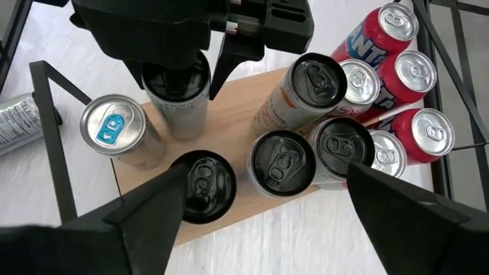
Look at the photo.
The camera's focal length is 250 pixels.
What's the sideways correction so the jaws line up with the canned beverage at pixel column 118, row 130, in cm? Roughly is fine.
left 12 cm
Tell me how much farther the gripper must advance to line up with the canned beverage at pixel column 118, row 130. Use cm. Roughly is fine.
roughly 10 cm
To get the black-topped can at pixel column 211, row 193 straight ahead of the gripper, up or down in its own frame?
down
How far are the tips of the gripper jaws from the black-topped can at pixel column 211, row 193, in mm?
roughly 89 mm
